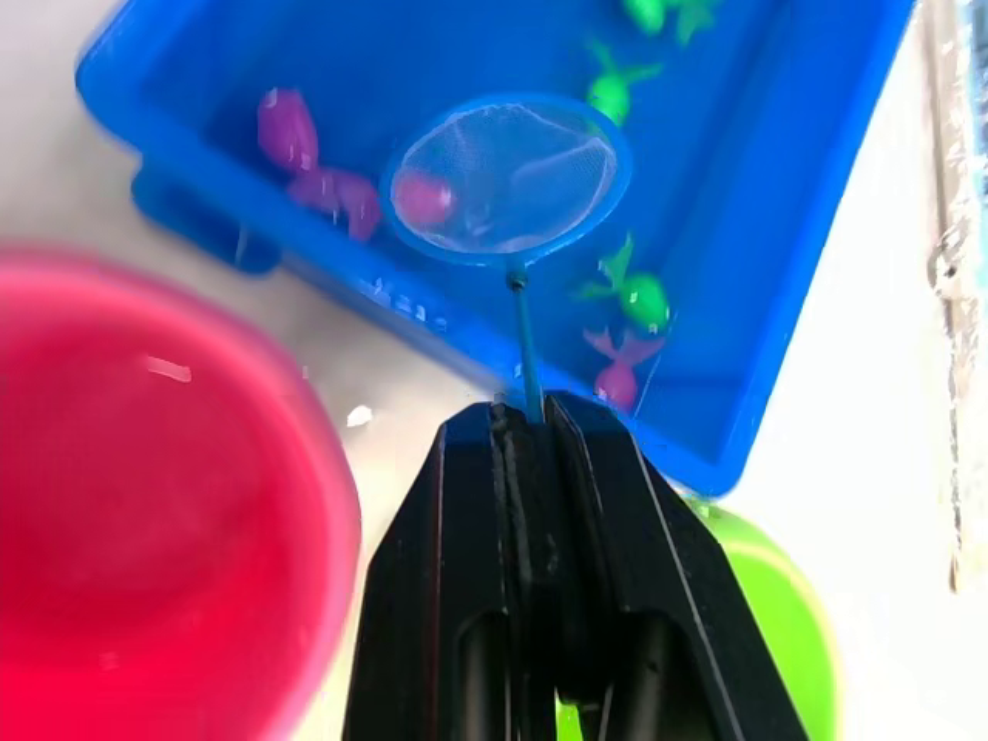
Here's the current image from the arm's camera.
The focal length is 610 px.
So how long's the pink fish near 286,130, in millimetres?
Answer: 26 mm
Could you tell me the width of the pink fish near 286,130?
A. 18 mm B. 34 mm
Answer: A. 18 mm
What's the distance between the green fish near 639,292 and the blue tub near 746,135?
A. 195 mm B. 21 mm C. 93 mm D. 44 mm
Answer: C. 93 mm
